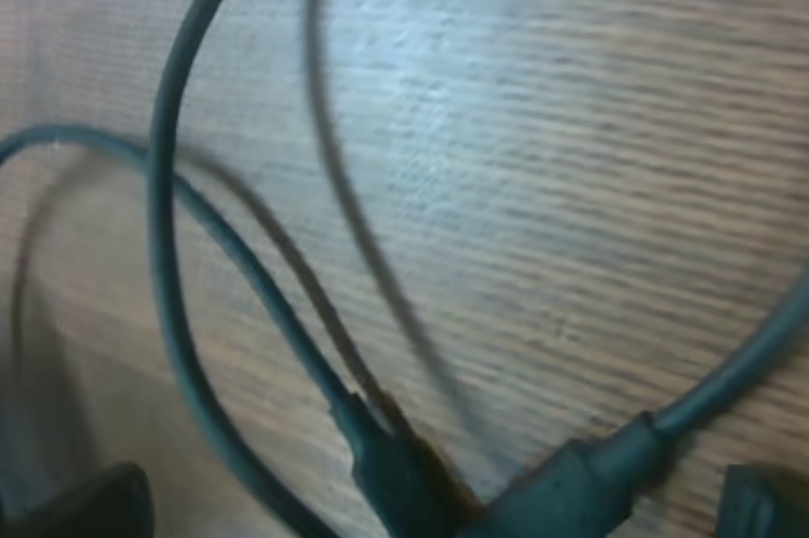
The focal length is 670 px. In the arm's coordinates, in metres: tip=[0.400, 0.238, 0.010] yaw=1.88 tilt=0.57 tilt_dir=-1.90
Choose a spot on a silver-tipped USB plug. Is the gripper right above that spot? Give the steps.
Silver-tipped USB plug: at (527, 528)
Going straight down, the gripper lands at: (508, 443)
Error right in the image ≈ 0.007 m
Error up in the image ≈ -0.011 m
Image right, in the arm's axes = (cos(yaw), sin(yaw)) = (cos(1.88), sin(1.88)) = (-0.304, 0.953)
Image up, in the arm's axes = (-sin(yaw), cos(yaw)) = (-0.953, -0.304)
Move = error right * image right + error up * image up = 0.007 * (-0.304, 0.953) + (-0.011) * (-0.953, -0.304) = (0.008, 0.010) m
Goal = tip + move = (0.400, 0.238) + (0.008, 0.010) = (0.408, 0.248) m
Length of the move = sqrt(0.008^2 + 0.010^2) = 0.013 m
Lined up (within 0.02 m)? 0.013 < 0.02, so yes
